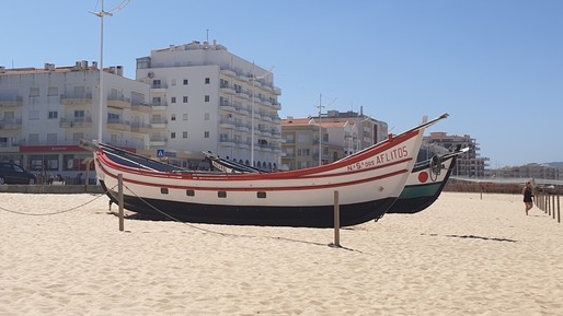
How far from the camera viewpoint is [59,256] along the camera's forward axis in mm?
10649

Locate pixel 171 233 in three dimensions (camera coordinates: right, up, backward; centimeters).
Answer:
(-281, -193, -1544)

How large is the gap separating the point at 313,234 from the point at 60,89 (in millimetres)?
51372

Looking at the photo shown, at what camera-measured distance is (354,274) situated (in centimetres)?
1013

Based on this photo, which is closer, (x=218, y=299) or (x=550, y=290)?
(x=218, y=299)

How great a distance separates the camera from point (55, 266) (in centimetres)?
951

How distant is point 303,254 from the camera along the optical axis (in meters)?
12.3

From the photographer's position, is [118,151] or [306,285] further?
[118,151]

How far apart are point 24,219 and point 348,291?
13279 mm

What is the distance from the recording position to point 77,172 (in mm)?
57491

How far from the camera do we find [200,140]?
79162mm

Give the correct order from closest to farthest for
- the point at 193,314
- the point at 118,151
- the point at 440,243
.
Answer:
the point at 193,314 → the point at 440,243 → the point at 118,151

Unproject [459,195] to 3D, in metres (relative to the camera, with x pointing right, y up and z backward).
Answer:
(18.85, -3.96, -67.33)

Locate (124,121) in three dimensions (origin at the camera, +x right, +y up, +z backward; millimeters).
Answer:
(-17099, 3916, -65244)

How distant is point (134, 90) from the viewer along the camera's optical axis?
6822cm

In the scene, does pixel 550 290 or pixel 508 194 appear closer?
pixel 550 290

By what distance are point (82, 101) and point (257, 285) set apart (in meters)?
55.6

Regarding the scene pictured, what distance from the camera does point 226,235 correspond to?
1551 cm

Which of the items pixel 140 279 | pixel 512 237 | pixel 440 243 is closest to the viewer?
pixel 140 279

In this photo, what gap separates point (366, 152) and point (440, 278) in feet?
27.8

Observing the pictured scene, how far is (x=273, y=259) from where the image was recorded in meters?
11.4

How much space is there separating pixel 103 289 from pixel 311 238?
819cm

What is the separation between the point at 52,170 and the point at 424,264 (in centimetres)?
5417
